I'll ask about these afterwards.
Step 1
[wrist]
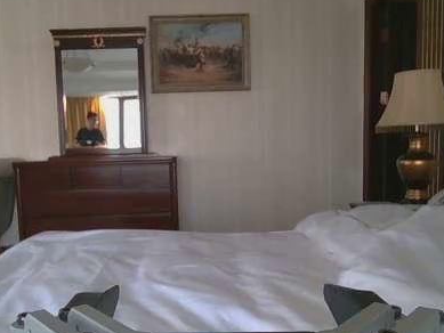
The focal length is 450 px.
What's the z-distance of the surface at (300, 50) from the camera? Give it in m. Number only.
3.70
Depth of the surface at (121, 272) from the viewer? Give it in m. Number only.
1.16
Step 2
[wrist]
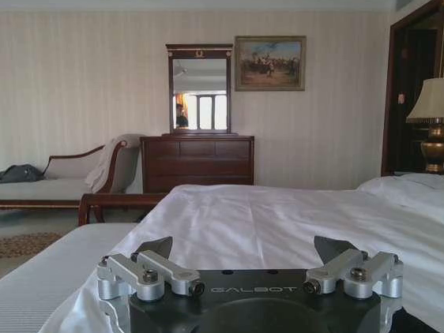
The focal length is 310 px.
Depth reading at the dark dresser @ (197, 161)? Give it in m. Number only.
3.15
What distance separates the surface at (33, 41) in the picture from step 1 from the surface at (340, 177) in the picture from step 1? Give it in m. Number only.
2.69
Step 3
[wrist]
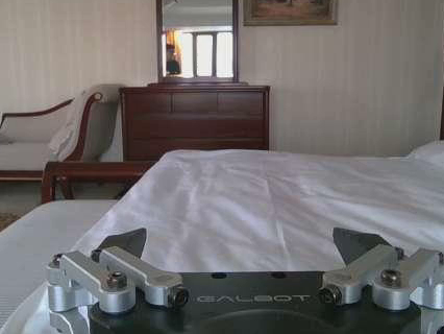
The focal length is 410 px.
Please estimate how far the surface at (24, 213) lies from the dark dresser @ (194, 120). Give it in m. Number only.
1.39
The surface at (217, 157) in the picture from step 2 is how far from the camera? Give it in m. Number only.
3.15
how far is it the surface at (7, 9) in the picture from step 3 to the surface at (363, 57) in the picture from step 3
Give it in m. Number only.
3.08
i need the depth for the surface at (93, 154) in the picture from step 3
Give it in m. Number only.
3.13
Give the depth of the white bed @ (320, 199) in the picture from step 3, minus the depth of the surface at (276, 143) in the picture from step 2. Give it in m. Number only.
-2.54
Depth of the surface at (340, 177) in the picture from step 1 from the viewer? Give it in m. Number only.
3.78
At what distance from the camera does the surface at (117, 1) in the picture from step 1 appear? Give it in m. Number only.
3.54
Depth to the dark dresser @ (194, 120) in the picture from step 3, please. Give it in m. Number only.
3.13
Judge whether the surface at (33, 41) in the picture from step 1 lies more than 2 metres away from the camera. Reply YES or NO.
YES
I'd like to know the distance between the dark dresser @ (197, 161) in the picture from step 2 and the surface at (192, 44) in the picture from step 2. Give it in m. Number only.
1.35
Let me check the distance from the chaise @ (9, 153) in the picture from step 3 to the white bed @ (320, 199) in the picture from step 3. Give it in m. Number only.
2.73
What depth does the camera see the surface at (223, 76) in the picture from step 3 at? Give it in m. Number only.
3.50
